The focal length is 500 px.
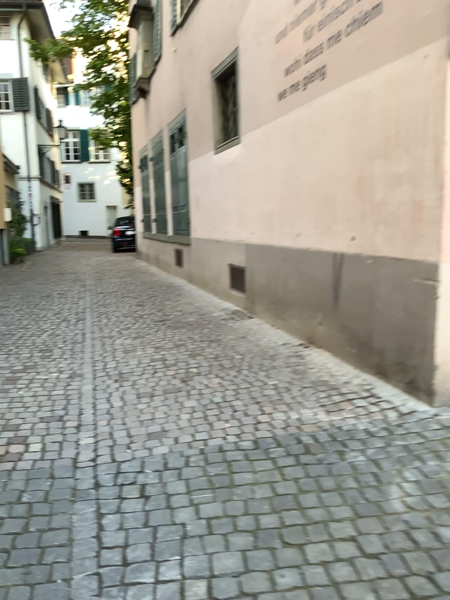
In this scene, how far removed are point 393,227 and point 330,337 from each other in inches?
48.9

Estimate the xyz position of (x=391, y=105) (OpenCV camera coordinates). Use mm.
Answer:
(1120, -1257, 3328)

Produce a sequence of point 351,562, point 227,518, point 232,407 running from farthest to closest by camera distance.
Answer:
point 232,407
point 227,518
point 351,562

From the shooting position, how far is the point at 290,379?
12.4ft

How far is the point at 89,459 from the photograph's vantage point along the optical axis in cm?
266

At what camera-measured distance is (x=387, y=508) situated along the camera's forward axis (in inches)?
83.1

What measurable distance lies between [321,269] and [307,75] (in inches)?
68.1

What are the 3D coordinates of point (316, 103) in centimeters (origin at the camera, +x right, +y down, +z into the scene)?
(79, -163, 427)

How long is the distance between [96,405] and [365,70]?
305 cm

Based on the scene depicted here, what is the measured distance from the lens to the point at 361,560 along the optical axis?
1.82 m

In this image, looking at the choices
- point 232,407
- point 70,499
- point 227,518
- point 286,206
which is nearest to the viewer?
point 227,518

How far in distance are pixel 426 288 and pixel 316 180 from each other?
5.35ft

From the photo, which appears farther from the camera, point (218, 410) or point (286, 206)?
point (286, 206)

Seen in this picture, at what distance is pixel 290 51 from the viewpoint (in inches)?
184

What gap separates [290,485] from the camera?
234 centimetres

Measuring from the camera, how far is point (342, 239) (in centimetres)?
405

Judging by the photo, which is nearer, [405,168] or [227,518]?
[227,518]

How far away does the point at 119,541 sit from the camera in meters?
1.99

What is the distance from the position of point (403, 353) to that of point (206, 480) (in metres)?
1.68

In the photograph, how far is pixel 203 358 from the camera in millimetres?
4402

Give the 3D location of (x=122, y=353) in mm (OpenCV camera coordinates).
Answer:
(-948, 562, 4617)

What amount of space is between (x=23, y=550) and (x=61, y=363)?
2527mm

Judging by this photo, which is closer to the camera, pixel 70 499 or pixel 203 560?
pixel 203 560
